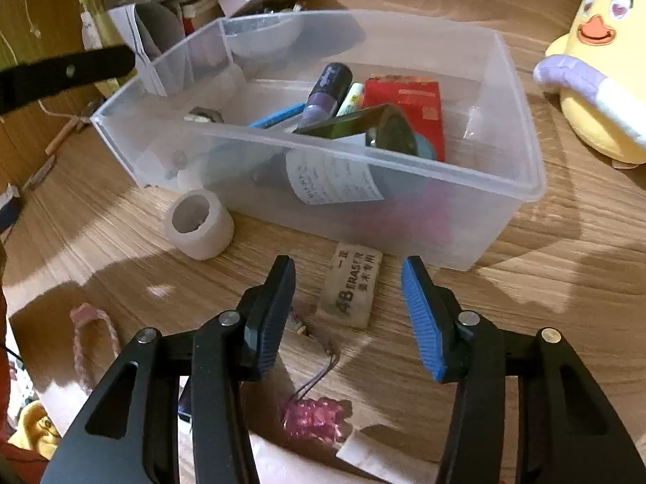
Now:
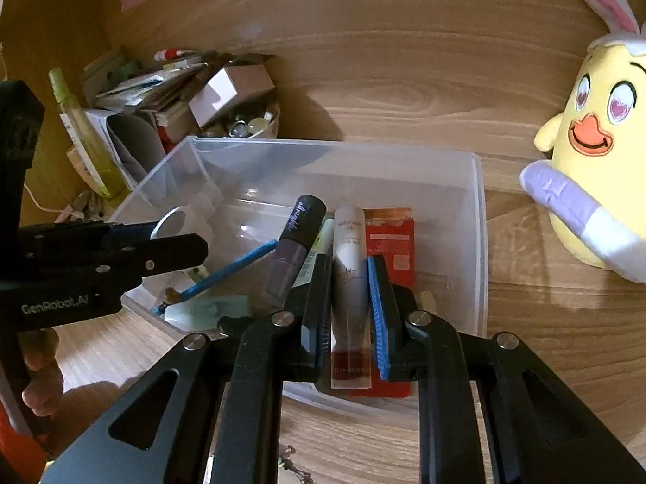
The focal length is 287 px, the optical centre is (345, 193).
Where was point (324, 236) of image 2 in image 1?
[353, 95]
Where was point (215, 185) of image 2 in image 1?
[239, 67]
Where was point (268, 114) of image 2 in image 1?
[297, 6]
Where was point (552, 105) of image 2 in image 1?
[561, 26]
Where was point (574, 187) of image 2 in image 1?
[584, 64]
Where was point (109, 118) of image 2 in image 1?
[137, 6]
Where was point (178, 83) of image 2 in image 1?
out of view
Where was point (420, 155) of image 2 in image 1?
[447, 26]
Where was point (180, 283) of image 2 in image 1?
[195, 151]
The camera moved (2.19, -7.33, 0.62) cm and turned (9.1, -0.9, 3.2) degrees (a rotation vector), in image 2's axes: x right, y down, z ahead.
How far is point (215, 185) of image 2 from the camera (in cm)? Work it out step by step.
Same point in image 1: (239, 67)
Lens distortion: too large to triangulate
Estimated depth ~ 28.0 cm
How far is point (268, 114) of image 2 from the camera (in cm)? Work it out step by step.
Same point in image 1: (297, 6)
Lens distortion: too large to triangulate
Estimated depth ~ 28.6 cm
